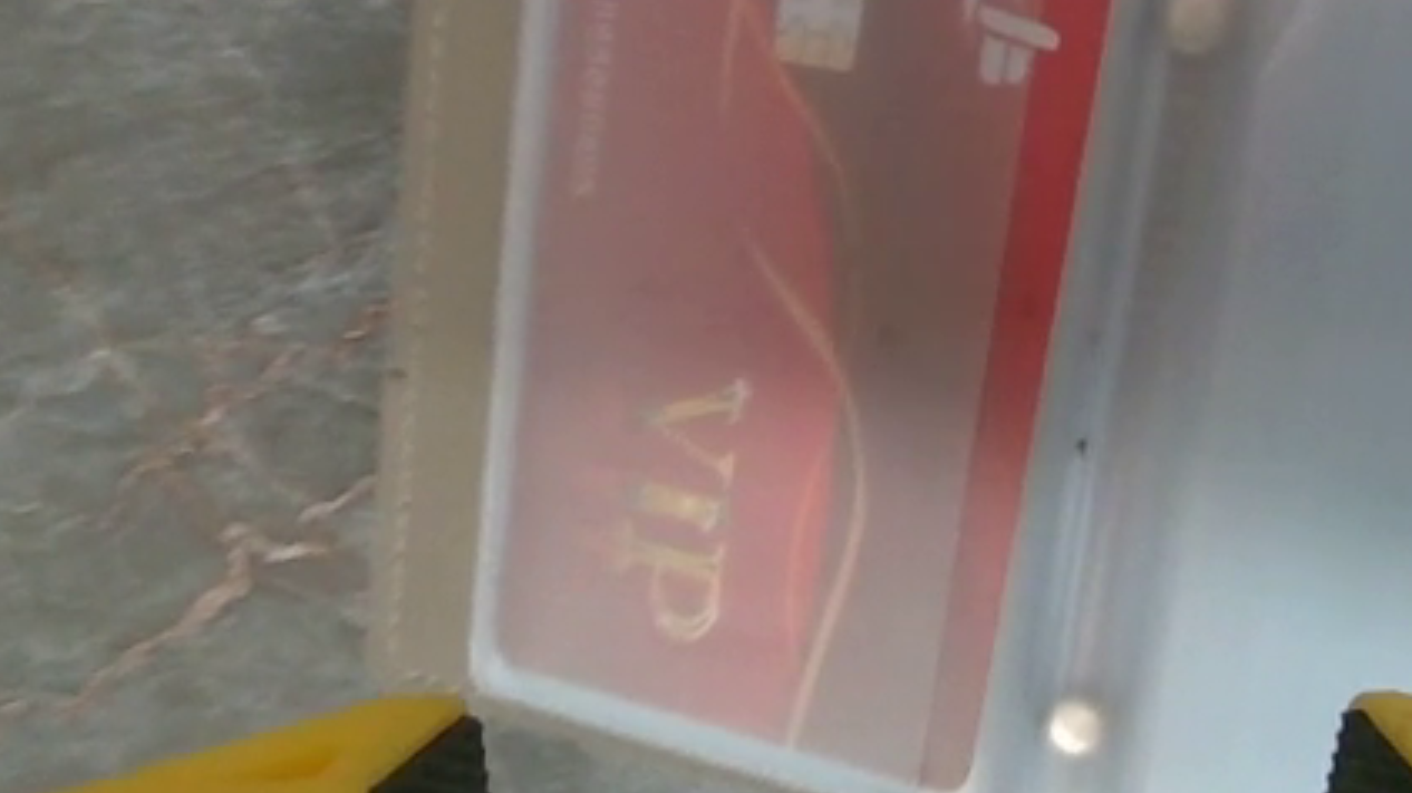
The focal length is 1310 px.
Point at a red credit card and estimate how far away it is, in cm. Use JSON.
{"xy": [824, 102], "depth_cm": 12.7}
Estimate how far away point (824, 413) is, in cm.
13.1
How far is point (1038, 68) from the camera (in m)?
0.12
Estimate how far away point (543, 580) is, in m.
0.14
